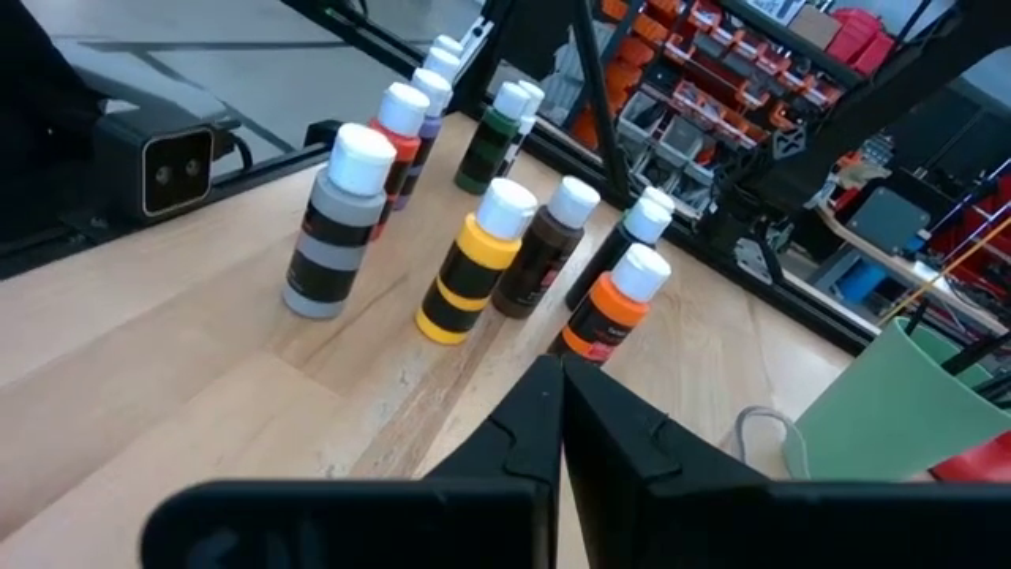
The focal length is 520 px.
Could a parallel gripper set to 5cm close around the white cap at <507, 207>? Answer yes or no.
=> yes
